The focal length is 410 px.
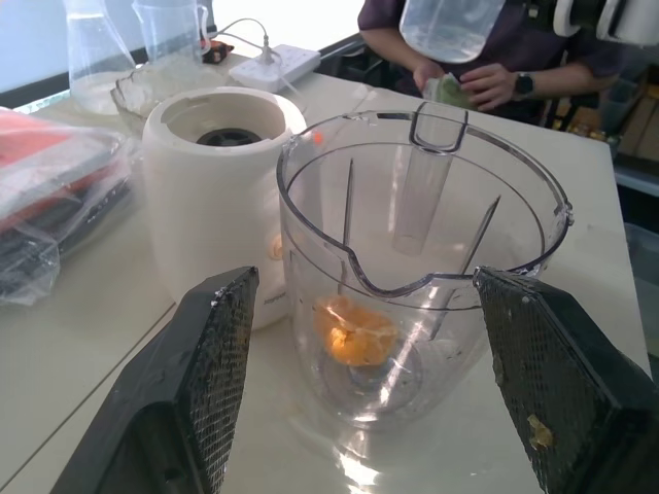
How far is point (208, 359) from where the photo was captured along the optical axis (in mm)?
66

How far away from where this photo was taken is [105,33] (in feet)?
1.744

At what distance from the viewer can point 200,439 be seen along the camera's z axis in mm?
62

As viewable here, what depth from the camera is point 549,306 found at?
72mm

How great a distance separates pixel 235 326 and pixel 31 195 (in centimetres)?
33.0

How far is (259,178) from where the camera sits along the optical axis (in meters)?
0.250

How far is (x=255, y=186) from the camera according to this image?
0.252 meters

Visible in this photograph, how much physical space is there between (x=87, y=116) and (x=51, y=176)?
10.54 inches

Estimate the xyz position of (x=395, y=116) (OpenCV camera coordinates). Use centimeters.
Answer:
(3.9, -7.5, 23.2)

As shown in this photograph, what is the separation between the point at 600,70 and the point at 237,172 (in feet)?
3.295

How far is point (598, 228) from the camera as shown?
1.563 ft

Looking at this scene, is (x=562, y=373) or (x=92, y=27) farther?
(x=92, y=27)

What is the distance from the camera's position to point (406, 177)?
251mm

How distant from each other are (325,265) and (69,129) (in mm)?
362

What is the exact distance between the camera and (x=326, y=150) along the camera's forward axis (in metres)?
0.223

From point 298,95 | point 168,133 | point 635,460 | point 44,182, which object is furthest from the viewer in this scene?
point 298,95

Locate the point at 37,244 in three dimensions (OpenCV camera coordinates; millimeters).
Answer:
(-232, -3, 321)

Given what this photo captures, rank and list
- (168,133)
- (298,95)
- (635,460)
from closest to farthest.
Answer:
(635,460) < (168,133) < (298,95)

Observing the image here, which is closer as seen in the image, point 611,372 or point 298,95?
point 611,372

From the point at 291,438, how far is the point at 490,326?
221mm

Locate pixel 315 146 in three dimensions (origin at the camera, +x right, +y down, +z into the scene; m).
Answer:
(-0.007, -0.053, 0.215)

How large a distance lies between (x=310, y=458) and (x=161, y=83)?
1.820 ft

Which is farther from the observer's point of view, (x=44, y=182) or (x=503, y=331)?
(x=44, y=182)
